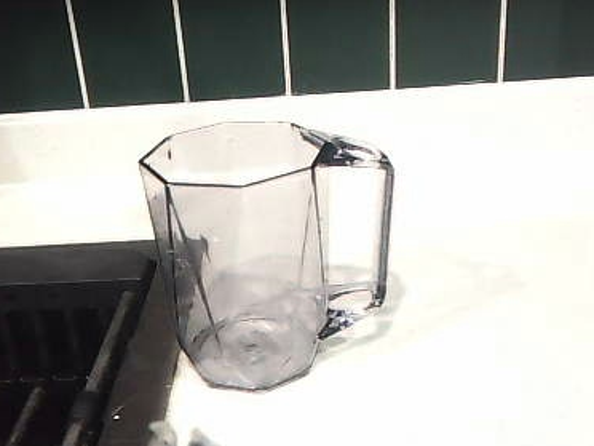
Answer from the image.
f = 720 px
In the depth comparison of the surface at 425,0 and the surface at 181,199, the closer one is the surface at 181,199.
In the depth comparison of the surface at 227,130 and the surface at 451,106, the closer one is the surface at 227,130.
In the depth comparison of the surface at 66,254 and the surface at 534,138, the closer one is the surface at 66,254.
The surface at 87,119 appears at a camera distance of 53 centimetres.
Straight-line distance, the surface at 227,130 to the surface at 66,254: 16 centimetres.
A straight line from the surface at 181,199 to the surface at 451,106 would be 31 centimetres long.
